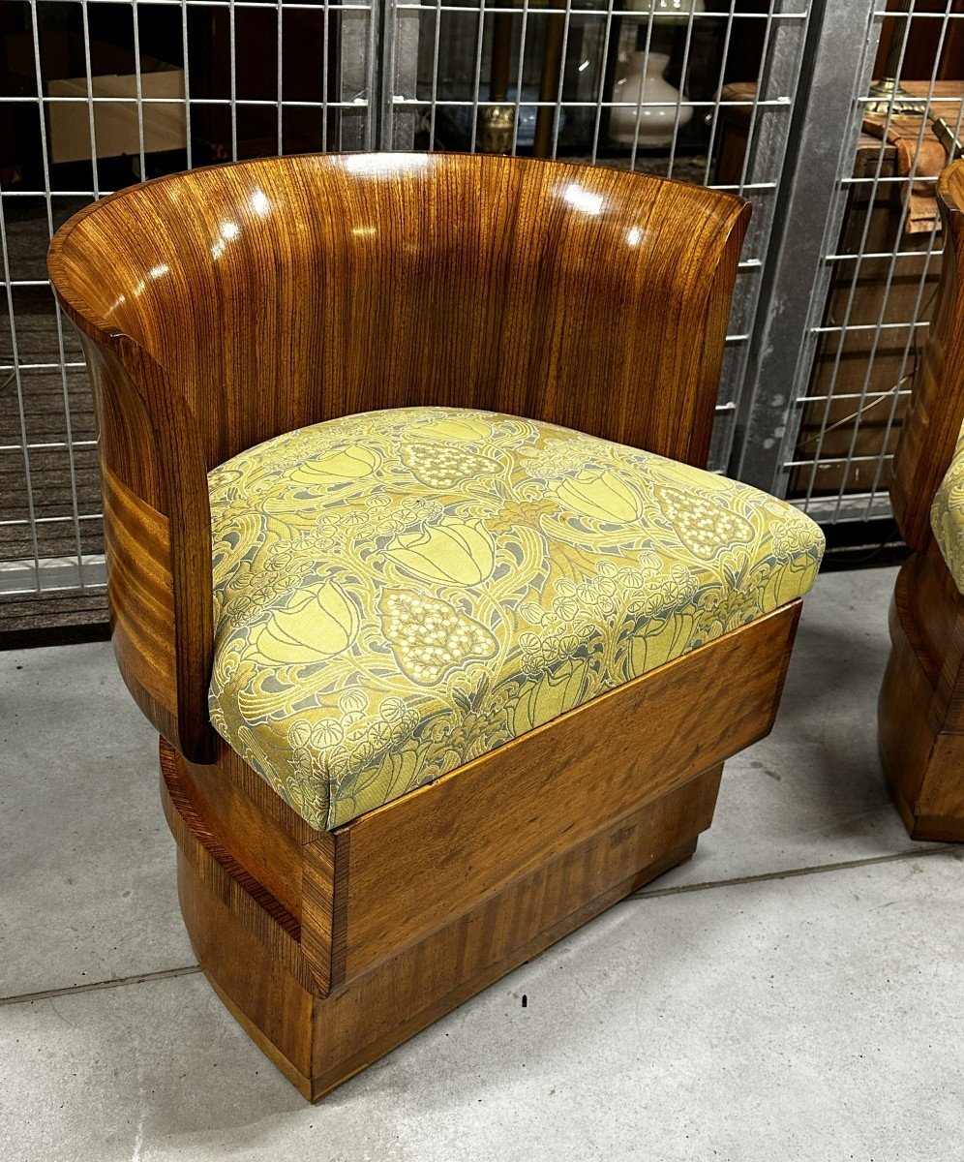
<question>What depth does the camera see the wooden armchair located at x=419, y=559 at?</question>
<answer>1.522 meters.</answer>
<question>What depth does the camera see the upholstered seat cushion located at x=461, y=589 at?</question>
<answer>1.499 meters.</answer>
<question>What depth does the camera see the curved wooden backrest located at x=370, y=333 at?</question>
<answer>1.778 meters.</answer>
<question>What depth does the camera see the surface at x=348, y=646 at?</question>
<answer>1.433 meters.</answer>
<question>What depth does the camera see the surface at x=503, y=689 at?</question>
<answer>1.471 meters.</answer>
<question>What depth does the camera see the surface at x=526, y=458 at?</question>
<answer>1.700 meters.</answer>
